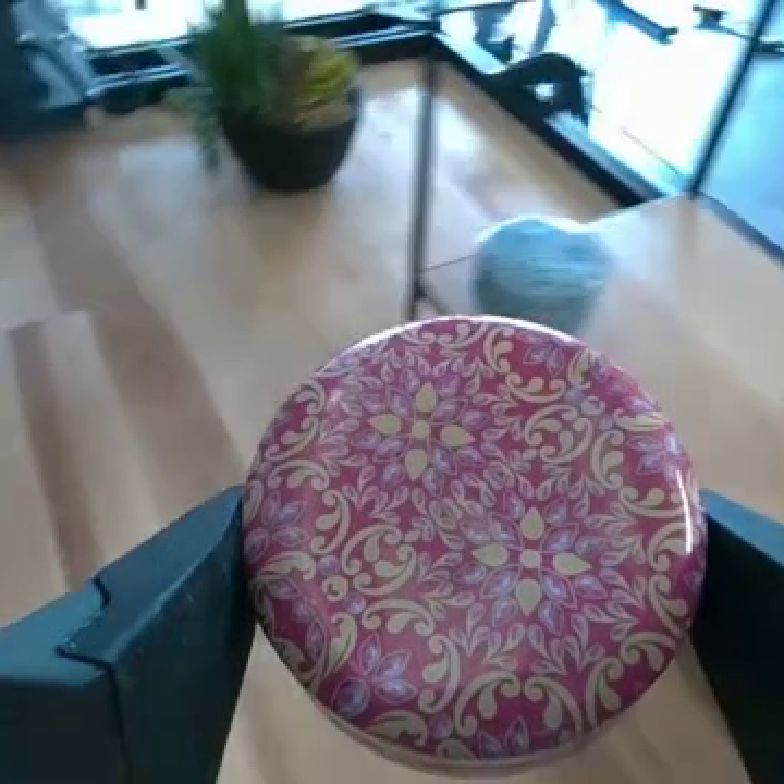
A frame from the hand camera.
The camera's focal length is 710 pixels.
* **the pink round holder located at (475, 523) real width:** 2.3 inches
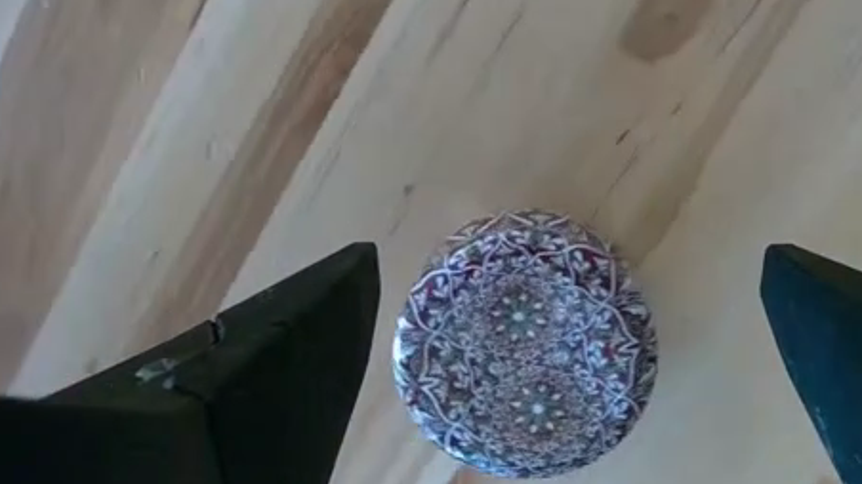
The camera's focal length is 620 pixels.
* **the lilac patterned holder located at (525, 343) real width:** 2.4 inches
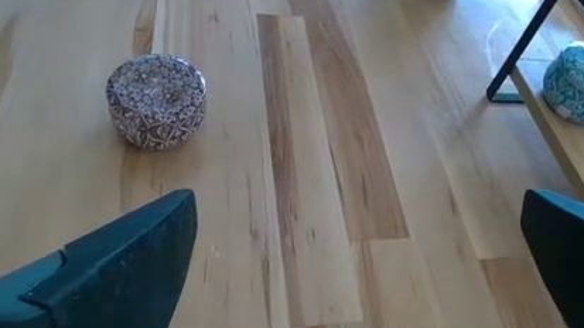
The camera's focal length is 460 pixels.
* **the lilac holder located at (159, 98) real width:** 2.3 inches
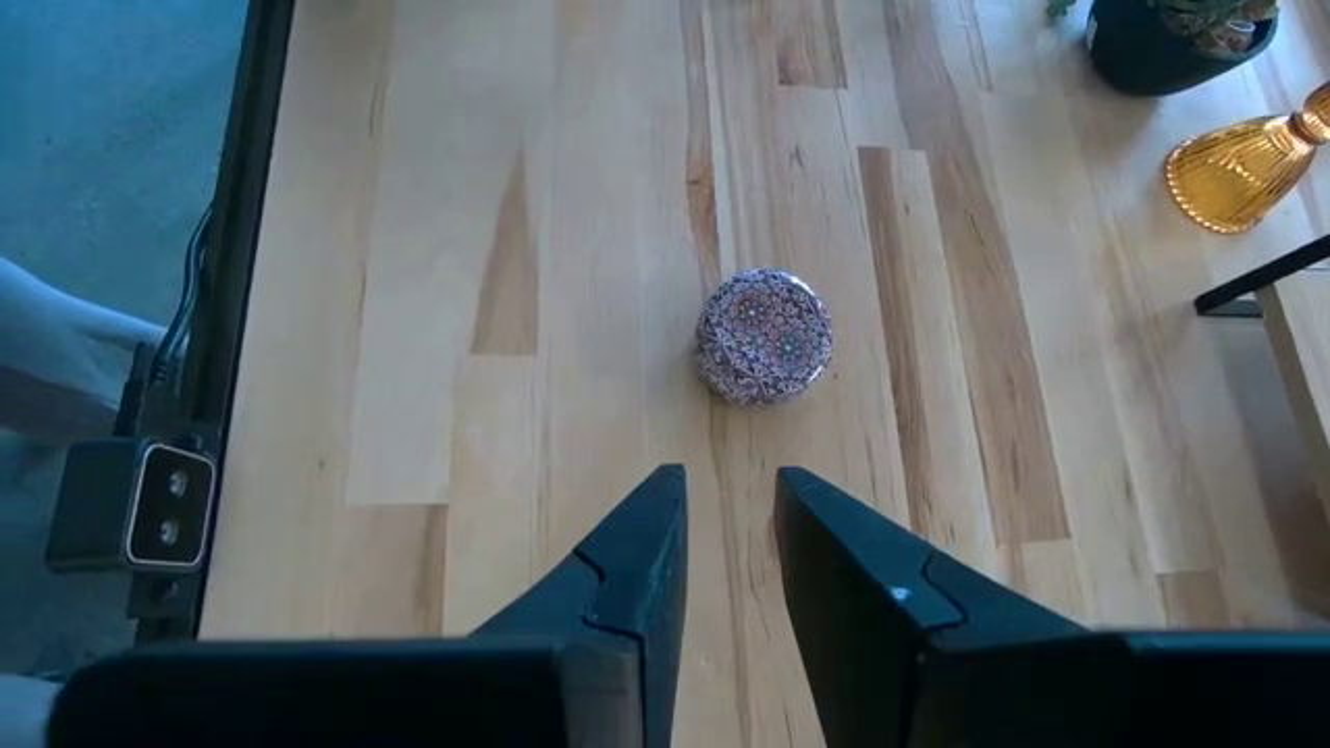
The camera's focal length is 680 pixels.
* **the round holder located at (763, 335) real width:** 2.5 inches
